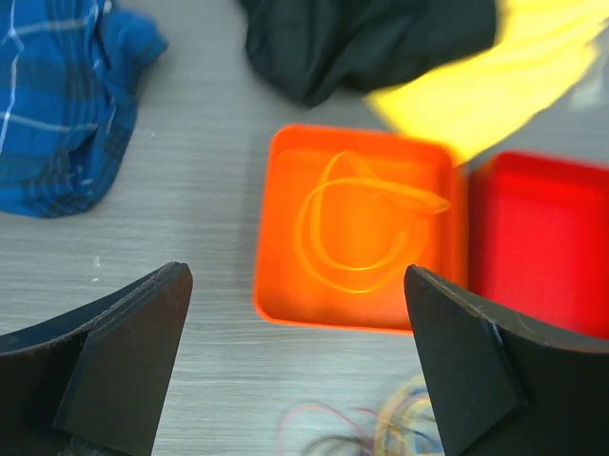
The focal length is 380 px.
Q1. If I pad the canvas so the red tray located at <538, 208> ends up centred, which side needs no padding, left or right?
A1. left

Q2. Which way does the red tray located at <538, 208> travel if it's shoved outward, away from the photo's middle, left or right?
A2. right

